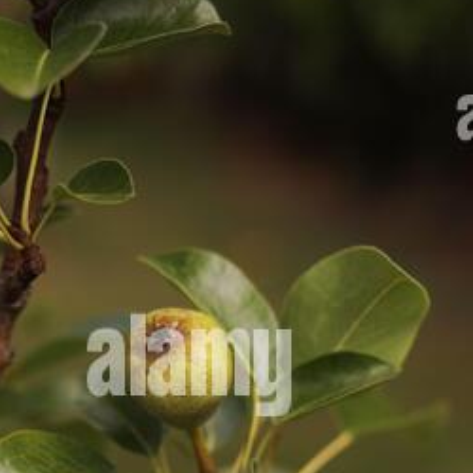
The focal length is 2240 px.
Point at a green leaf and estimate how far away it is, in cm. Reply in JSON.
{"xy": [139, 14], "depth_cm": 65.8}
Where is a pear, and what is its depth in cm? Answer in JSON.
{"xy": [184, 366], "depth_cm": 69.4}
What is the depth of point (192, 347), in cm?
69.4
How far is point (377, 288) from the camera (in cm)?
75.6
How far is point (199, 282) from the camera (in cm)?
75.0
